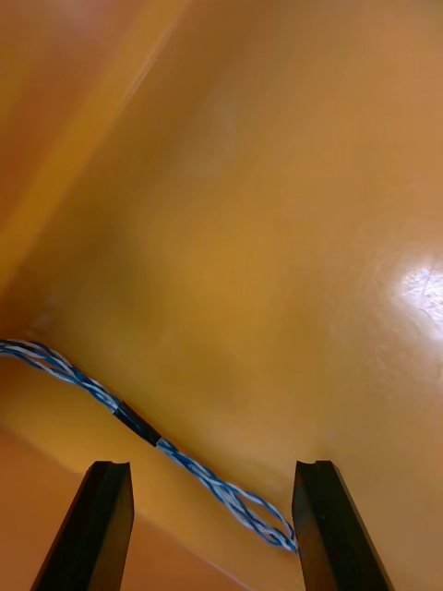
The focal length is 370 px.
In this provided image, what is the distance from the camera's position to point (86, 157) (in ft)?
0.378

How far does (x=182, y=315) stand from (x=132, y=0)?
0.092 m

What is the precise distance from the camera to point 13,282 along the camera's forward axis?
127 mm

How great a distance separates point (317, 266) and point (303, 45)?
6.6 cm

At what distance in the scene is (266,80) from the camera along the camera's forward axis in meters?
0.109

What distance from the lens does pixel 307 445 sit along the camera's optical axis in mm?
137

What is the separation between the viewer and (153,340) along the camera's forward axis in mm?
130

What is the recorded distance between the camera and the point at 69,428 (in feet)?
0.462

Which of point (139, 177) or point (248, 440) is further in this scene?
point (248, 440)

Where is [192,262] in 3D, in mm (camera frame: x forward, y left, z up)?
(123, 7, 11)

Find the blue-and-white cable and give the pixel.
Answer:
(139, 424)

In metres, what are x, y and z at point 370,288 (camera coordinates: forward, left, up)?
(0.122, -0.053, 0.002)

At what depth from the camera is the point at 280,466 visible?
0.459 ft

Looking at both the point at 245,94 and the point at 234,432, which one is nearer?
the point at 245,94

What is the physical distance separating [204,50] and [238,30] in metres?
0.011

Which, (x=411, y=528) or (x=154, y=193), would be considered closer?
(x=154, y=193)

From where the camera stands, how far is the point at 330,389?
13.1 cm

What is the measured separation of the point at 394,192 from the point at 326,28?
5.2 cm
